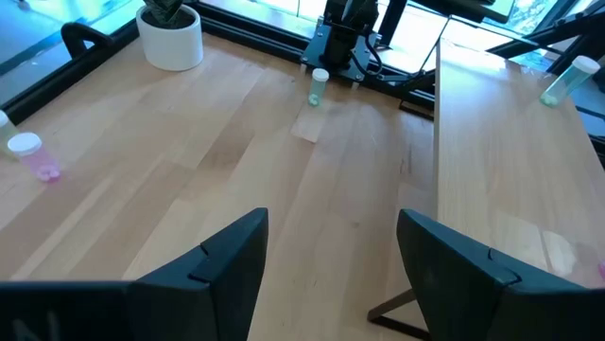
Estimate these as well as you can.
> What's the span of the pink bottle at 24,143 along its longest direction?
About 2.5in
